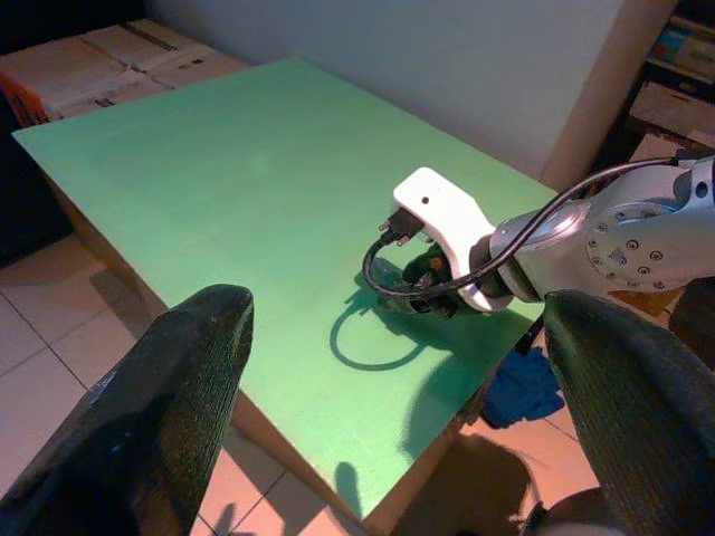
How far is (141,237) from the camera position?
16.59 inches

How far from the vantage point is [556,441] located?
84.0 cm

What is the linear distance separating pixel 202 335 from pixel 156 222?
40.9 centimetres

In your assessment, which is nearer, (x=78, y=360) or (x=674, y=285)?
(x=674, y=285)

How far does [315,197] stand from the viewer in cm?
49.5

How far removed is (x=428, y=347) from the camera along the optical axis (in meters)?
0.380

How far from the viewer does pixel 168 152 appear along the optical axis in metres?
0.520

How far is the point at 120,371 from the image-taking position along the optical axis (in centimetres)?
6.4

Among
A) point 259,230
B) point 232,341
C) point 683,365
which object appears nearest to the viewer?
point 683,365

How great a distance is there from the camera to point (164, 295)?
14.96 inches

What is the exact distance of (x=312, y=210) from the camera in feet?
1.571

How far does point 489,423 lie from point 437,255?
62.0 centimetres

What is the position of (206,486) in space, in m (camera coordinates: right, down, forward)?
(-0.028, 0.037, 0.079)

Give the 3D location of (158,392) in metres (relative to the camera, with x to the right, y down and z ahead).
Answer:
(-0.027, 0.016, 0.060)

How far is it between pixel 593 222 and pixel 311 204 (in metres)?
0.308

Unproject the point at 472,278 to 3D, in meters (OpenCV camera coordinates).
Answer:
(0.070, 0.004, 0.289)

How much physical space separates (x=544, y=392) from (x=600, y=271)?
69.5cm

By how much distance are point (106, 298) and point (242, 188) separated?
577 millimetres

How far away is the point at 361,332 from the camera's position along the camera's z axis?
0.381 metres

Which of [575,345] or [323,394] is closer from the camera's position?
[575,345]

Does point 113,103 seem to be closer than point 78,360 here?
Yes

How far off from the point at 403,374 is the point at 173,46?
0.799 m

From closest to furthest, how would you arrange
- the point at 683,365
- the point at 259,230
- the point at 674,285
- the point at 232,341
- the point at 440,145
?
the point at 683,365 < the point at 232,341 < the point at 674,285 < the point at 259,230 < the point at 440,145
